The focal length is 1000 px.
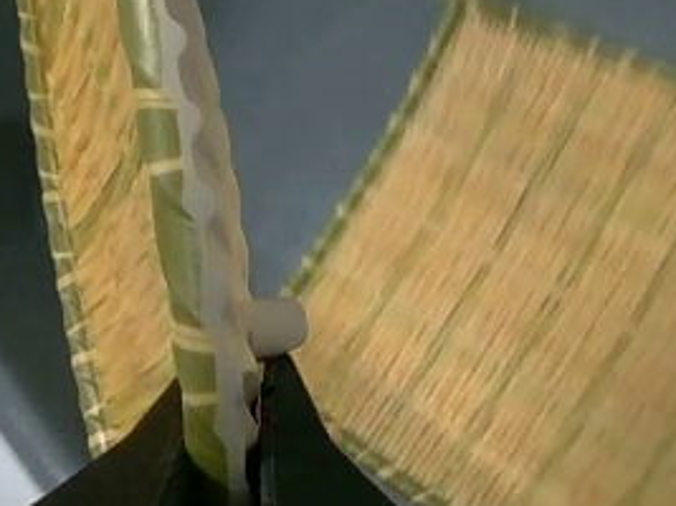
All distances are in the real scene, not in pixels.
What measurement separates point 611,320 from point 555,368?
0.029 metres

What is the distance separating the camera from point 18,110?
53.6cm

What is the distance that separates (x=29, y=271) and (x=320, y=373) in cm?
15.4

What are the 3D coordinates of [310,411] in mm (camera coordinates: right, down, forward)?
(-3, 19, 117)

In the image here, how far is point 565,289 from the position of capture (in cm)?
41.2

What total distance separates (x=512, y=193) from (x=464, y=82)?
0.213 feet

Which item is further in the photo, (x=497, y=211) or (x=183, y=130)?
(x=497, y=211)

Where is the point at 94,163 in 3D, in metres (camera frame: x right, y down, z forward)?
(-0.052, -0.019, 0.209)

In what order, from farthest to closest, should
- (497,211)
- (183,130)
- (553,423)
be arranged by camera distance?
(497,211) → (553,423) → (183,130)

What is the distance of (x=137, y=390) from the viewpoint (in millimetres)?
203

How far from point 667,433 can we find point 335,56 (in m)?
0.260

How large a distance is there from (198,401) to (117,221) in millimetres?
97

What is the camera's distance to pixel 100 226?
0.693ft

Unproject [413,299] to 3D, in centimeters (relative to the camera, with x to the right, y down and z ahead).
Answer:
(3.3, 2.1, 44.9)

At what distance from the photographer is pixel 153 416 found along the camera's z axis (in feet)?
0.372

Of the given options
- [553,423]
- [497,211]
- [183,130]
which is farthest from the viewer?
[497,211]

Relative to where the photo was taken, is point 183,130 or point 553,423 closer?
point 183,130

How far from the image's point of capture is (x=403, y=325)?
447mm

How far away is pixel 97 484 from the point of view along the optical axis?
3.63 inches

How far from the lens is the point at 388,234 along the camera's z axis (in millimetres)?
469

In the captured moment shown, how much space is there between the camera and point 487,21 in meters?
0.472

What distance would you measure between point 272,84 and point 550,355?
0.225 meters
